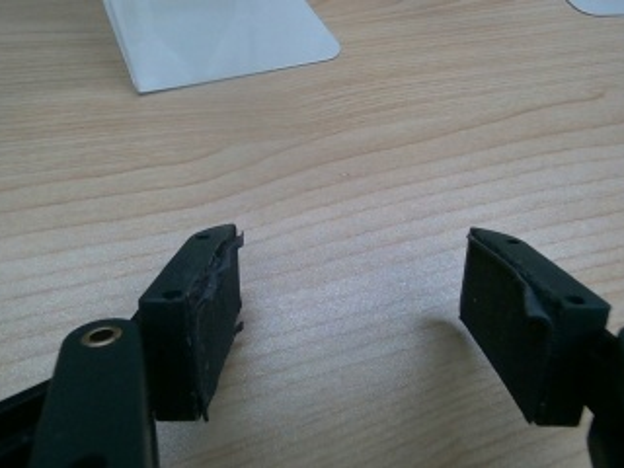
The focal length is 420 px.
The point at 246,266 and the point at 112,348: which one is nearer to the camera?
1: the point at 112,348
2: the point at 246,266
1
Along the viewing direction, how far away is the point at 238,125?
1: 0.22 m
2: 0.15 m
2
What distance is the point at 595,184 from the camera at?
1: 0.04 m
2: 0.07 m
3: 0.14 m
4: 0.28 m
3
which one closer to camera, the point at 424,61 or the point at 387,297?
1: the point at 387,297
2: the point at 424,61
1
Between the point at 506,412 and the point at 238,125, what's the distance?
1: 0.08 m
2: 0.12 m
2
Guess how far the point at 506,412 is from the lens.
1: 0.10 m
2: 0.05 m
1
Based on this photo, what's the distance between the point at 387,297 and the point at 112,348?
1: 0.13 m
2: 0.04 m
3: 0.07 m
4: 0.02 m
3
